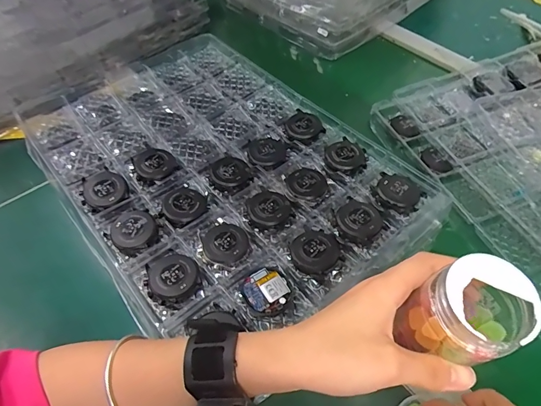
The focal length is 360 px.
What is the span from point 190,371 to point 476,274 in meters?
0.179

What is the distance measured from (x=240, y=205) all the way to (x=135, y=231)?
10.7 cm

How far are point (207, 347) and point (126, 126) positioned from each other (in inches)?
13.30

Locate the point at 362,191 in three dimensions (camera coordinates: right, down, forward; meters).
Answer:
(0.099, -0.012, 0.394)

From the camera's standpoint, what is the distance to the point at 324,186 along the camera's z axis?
389 millimetres

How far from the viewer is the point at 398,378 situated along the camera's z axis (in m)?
0.203

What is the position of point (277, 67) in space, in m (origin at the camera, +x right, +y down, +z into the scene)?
(0.014, -0.269, 0.722)

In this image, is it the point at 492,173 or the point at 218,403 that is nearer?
the point at 218,403

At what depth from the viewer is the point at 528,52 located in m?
0.554

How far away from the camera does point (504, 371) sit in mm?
341

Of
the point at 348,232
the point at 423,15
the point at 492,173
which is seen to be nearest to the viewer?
the point at 348,232

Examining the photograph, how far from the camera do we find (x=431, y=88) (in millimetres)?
536

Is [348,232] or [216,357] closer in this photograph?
[216,357]

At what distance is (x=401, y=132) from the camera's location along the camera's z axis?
0.499 m

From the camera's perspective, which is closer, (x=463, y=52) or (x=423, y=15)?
(x=463, y=52)

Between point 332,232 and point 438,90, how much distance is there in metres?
0.323

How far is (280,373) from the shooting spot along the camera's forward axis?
209 millimetres

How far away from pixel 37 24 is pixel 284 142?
37.3cm

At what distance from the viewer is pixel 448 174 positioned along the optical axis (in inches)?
17.84

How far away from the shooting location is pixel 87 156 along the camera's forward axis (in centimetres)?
43.2

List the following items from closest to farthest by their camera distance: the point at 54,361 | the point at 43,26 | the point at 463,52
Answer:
1. the point at 54,361
2. the point at 43,26
3. the point at 463,52

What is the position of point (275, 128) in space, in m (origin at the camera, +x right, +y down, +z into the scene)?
(0.007, -0.095, 0.463)

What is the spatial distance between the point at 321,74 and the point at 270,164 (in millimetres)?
334
